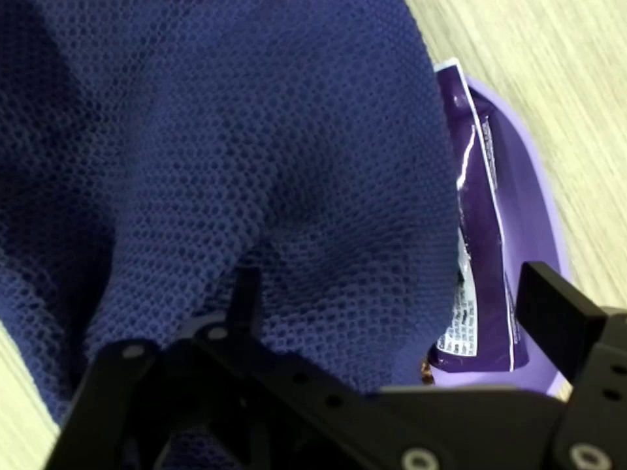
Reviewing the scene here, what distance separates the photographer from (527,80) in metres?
0.215

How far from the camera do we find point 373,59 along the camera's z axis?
0.607ft

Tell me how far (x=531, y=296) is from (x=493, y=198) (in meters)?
0.054

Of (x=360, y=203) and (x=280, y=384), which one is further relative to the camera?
(x=360, y=203)

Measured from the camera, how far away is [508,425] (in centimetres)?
8.5

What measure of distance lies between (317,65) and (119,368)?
13.5cm

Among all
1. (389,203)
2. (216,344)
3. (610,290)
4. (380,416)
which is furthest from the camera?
(610,290)

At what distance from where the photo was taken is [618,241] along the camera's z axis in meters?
0.228

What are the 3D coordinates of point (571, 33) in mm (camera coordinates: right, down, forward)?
(112, -87, 208)

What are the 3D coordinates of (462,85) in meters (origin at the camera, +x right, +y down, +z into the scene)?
(0.057, -0.057, 0.184)

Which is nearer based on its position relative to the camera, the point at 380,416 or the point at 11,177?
the point at 380,416

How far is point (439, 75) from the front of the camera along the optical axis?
187mm

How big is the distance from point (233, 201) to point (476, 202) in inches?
3.76

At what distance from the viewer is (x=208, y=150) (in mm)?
188

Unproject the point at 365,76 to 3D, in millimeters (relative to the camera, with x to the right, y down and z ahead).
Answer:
(20, -62, 185)

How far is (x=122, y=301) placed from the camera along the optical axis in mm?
188

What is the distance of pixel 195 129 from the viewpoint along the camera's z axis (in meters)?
0.194

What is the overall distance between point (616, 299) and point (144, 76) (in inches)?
9.82

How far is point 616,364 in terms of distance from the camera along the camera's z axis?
0.093 metres

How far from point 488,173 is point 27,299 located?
189mm

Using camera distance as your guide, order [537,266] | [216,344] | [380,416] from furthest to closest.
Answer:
1. [537,266]
2. [216,344]
3. [380,416]

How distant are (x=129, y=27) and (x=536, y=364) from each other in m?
0.244

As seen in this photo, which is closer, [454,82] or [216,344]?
[216,344]
